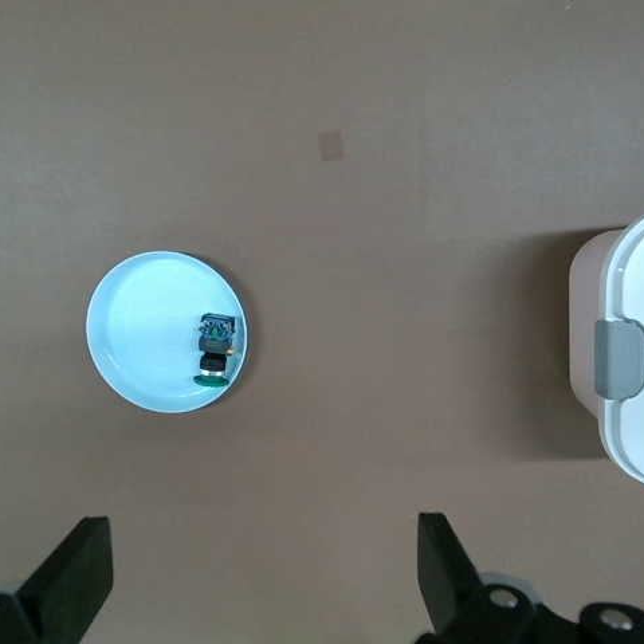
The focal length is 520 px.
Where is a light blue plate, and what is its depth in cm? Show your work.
Position in the image: (149, 305)
Edge pixels: (112, 387), (221, 277)
Size in pixels = √((221 − 112)² + (387 − 277)²) = 155 px
Real size ≈ 18.4 cm
Depth = focal length × real size ÷ size in pixels = 520 × 18.4 ÷ 155 = 61.7 cm
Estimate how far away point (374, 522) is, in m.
0.623
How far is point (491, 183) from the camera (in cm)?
54.7
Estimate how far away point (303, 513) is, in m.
0.629
